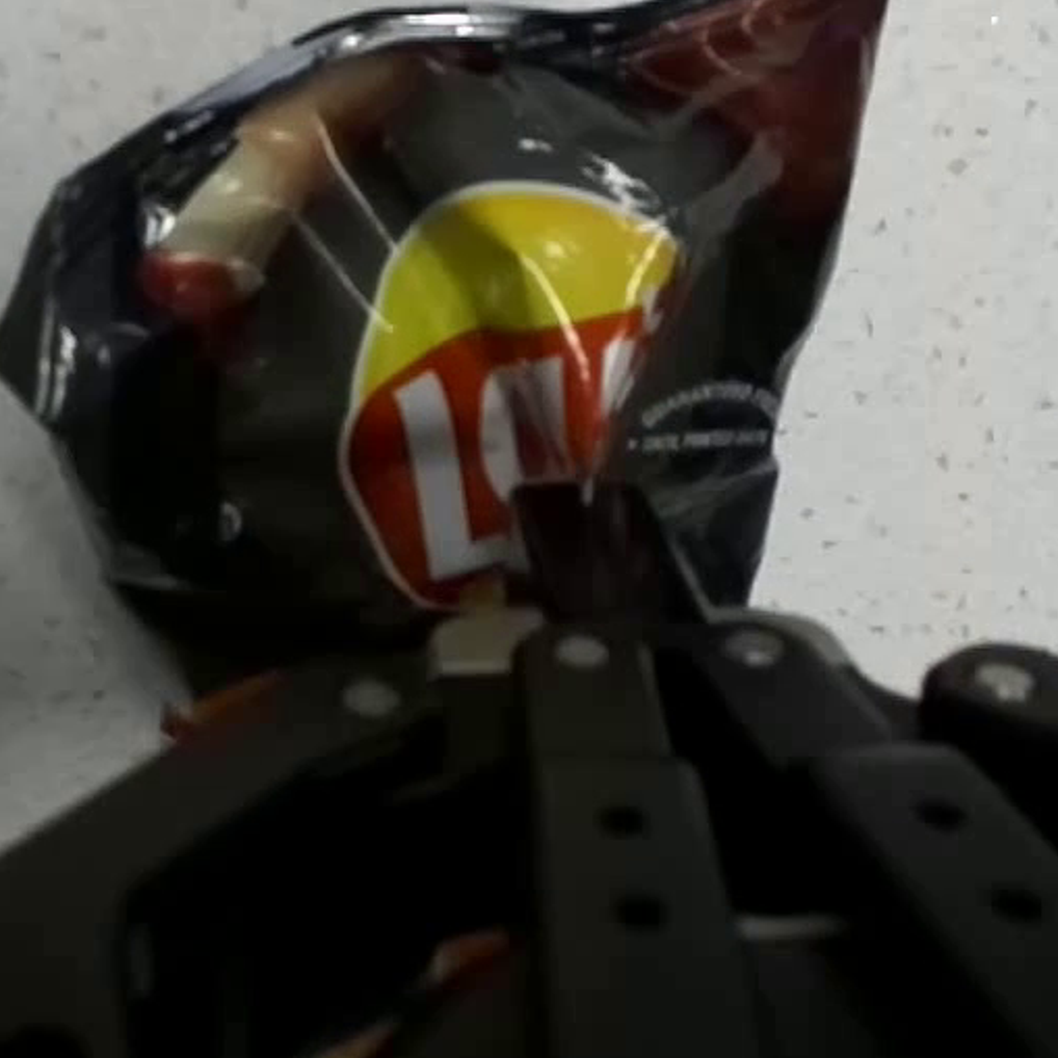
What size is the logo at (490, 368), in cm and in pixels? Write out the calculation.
True size ~ 4.7 cm
Edge pixels: (405, 590), (560, 187)
Size in the image = sqrt((560 - 405)**2 + (590 - 187)**2) = 432 px
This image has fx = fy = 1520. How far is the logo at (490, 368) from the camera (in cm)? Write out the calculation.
Depth = focal length * true size / size in the image = 1520 * 4.7 / 432 = 16.5 cm
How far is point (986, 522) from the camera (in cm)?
30.0
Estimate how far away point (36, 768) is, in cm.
30.2
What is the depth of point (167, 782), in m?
0.109
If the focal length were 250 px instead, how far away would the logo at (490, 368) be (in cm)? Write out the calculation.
Depth = focal length * true size / size in the image = 250 * 4.7 / 432 = 2.7 cm
